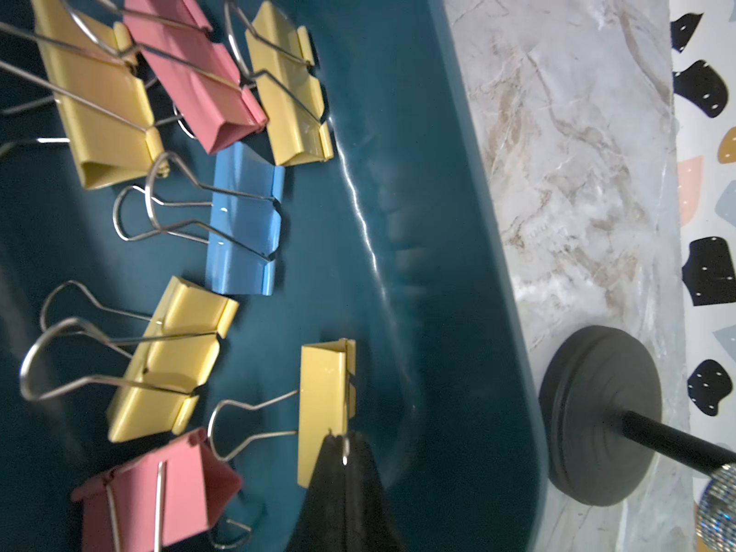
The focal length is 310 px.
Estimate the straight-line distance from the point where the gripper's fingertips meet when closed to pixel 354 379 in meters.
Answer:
0.056

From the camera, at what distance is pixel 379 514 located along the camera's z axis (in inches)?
2.54

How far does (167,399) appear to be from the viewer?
0.105 m

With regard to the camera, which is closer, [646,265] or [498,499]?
[498,499]

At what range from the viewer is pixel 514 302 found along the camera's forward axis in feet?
0.353

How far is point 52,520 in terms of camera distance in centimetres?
9.0

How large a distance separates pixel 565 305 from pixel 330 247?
0.569ft

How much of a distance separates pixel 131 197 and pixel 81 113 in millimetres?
30

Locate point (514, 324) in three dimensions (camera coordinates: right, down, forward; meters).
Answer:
(0.048, 0.015, 0.108)

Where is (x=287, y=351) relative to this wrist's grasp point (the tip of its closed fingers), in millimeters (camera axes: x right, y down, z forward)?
(-30, -18, 41)

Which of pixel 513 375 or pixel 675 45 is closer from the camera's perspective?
pixel 513 375

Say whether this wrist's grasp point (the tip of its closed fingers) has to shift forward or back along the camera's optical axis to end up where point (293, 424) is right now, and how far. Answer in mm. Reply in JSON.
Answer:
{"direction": "forward", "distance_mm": 43}

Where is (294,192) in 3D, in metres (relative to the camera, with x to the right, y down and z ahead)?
(-0.034, -0.035, 0.137)

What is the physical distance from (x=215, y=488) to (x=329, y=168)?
0.425 feet

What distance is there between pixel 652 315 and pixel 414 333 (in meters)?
0.238

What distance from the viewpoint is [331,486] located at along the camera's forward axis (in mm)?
72

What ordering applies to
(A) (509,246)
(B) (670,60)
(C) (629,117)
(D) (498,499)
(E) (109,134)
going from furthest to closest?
(B) (670,60) → (C) (629,117) → (A) (509,246) → (D) (498,499) → (E) (109,134)

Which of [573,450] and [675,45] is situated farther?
[675,45]

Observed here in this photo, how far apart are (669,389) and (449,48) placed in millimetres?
333

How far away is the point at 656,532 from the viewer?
275 mm

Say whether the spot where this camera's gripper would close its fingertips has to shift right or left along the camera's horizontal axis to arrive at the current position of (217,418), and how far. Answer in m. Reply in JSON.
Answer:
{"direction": "left", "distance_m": 0.056}

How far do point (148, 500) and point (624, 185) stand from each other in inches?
13.21

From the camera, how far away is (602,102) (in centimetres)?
23.7

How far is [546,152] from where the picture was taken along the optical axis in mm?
212

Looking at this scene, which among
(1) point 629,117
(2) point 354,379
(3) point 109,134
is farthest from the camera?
(1) point 629,117

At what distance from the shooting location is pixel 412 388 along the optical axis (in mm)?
162

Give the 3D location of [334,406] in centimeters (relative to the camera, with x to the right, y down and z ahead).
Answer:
(-1.2, 4.2, 10.8)
